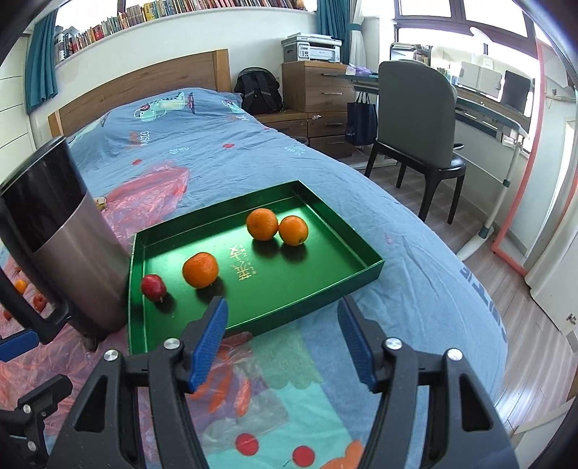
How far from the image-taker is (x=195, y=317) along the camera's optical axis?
0.761 feet

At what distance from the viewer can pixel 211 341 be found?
88 mm

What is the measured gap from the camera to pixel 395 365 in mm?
61

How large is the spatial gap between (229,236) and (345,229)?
171mm

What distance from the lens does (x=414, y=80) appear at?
60.4cm

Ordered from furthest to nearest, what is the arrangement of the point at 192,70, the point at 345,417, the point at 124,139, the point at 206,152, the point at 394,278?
the point at 192,70
the point at 124,139
the point at 206,152
the point at 394,278
the point at 345,417

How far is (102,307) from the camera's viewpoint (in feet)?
0.636

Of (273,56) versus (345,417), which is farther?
(273,56)

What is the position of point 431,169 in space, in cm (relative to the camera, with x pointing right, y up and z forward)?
(63.0, 30.9, 75.1)

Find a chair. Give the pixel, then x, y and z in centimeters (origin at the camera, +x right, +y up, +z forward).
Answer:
(415,119), at (56.4, 52.2, 71.2)

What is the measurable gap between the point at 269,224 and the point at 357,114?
145.7 centimetres

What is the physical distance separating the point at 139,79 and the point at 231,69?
71.7 cm

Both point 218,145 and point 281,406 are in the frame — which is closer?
point 281,406

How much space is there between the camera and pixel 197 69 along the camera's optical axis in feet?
3.878

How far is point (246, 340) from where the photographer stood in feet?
0.668

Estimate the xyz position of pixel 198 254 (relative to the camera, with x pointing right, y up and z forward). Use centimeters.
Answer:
(-9.9, -1.5, 25.0)

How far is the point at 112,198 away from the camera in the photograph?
44.3 cm

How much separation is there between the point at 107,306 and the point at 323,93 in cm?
175.8
